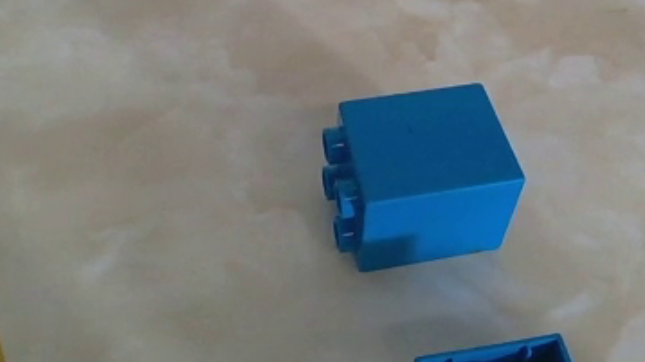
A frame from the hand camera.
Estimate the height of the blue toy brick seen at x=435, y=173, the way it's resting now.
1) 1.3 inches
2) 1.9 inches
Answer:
1) 1.3 inches
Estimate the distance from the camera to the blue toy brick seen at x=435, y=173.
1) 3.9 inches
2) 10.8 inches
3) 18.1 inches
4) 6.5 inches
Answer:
4) 6.5 inches
